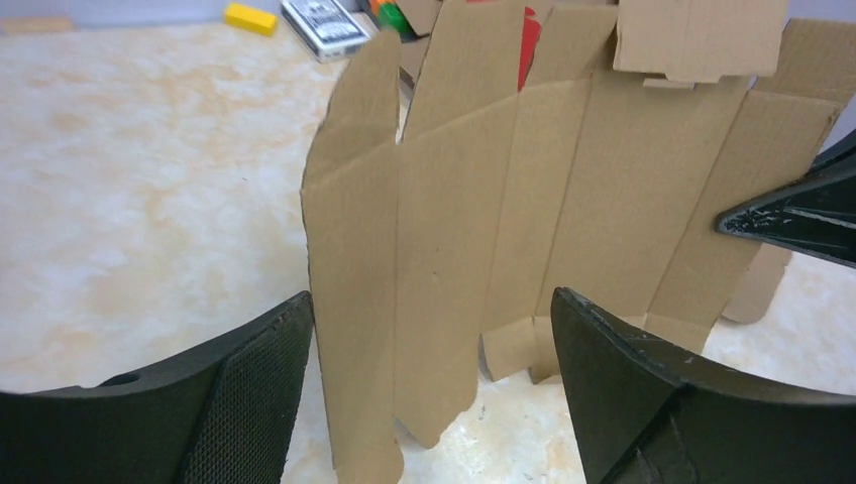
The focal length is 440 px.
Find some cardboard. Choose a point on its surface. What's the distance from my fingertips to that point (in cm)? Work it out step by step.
Where the fingertips would meet: at (435, 298), depth ≈ 14.9 cm
Cardboard: at (697, 40), depth ≈ 21.2 cm
Forward = object depth − fingertip depth = 21.2 − 14.9 = 6.3 cm
Right of the fingertips ≈ 12.9 cm
Down from the fingertips ≈ -11.8 cm
Distance = √(forward² + right² + down²) = √(6.3² + 12.9² + (-11.8)²) = 18.6 cm
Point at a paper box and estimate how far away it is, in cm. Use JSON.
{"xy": [548, 186], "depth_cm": 26.6}
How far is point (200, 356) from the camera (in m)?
0.09
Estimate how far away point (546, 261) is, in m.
0.30
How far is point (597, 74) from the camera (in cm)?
22.9
